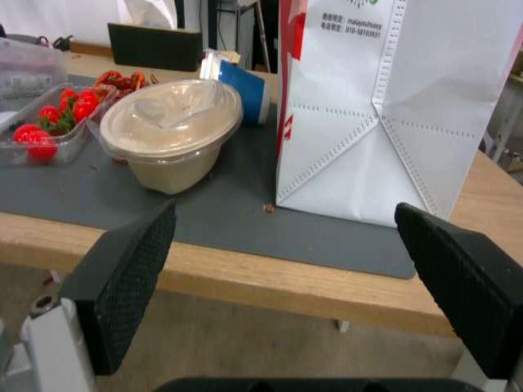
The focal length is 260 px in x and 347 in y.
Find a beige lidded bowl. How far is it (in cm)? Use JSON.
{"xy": [171, 128], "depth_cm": 29.7}
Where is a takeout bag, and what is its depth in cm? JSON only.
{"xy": [381, 108], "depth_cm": 28.4}
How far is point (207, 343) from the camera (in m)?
1.047
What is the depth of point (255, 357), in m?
1.024
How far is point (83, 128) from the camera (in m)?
0.385
